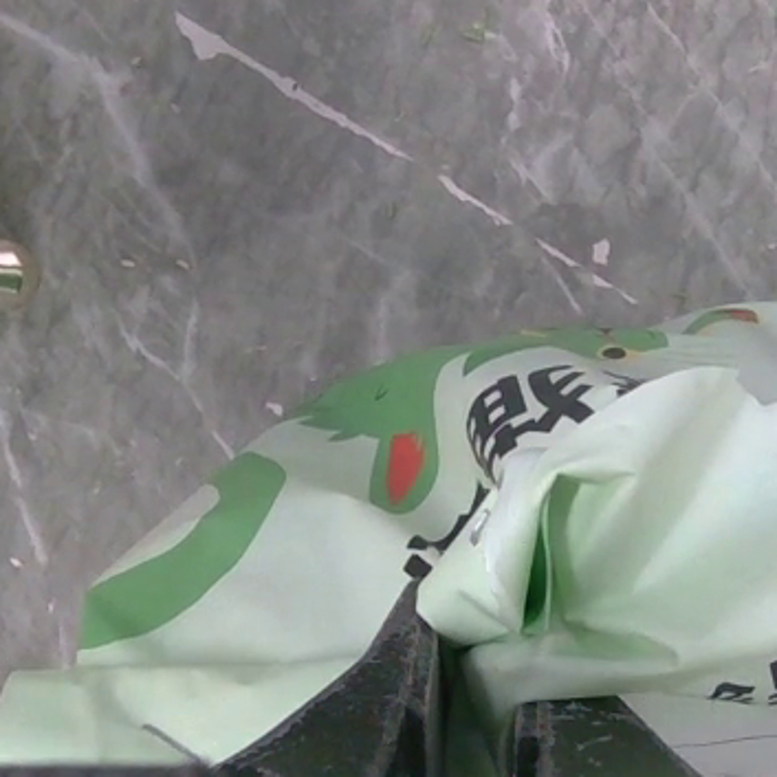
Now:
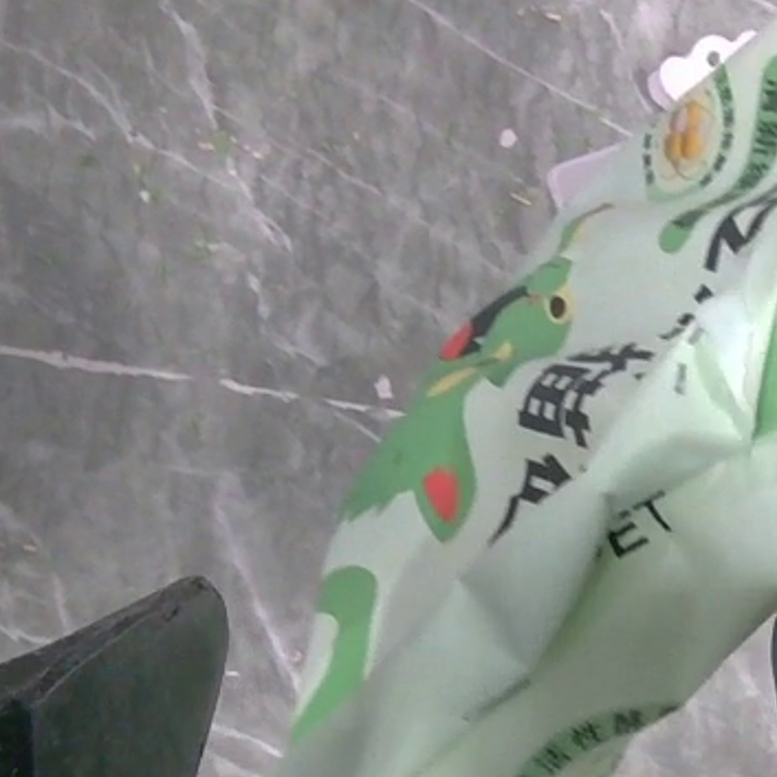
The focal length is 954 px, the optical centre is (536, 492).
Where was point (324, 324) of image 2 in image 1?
[568, 161]
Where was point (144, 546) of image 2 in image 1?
[294, 311]
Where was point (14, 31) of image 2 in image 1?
out of view
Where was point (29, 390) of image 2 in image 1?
[247, 106]
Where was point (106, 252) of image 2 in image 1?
out of view
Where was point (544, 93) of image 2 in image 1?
out of view
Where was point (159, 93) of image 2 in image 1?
out of view
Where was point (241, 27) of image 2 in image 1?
out of view
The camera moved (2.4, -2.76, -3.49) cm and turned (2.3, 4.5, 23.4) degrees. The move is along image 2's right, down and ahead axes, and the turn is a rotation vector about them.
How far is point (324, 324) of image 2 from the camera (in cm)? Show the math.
In image 1: (568, 161)
Lens distortion: small
Corrected for the turn = (568, 161) rotated by (-2.3, -4.5, -23.4) degrees = (370, 230)
Disparity in y = 230 − 324 = -94 px
Pixels from centre = 230 − 492 = -262 px
Depth = (focal length × move down − pixels from centre × move ahead) ÷ disparity = (954 × (-2.76) − (-262) × (-3.49)) ÷ (-94) = (-2633.04 − 914.38) ÷ (-94) = -3547.42 ÷ (-94) = 37.7 cm
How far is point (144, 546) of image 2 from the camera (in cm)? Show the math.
In image 1: (294, 311)
Lens distortion: small
Corrected for the turn = (294, 311) rotated by (-2.3, -4.5, -23.4) degrees = (170, 474)
Disparity in y = 474 − 546 = -72 px
Pixels from centre = 474 − 492 = -18 px
Depth = (focal length × move down − pixels from centre × move ahead) ÷ disparity = (954 × (-2.76) − (-18) × (-3.49)) ÷ (-72) = (-2633.04 − 62.82) ÷ (-72) = -2695.86 ÷ (-72) = 37.4 cm
